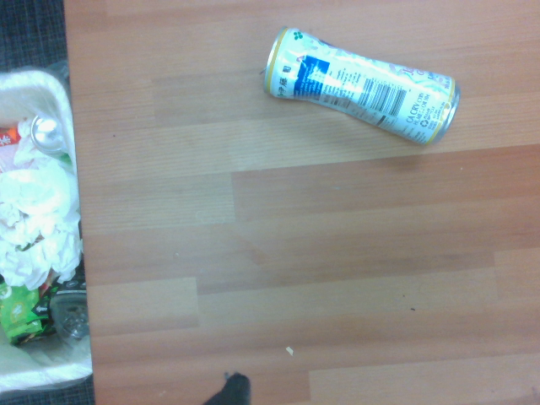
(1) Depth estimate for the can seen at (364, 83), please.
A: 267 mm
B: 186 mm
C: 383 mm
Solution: C: 383 mm
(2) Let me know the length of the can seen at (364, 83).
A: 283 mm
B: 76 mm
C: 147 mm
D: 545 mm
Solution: C: 147 mm
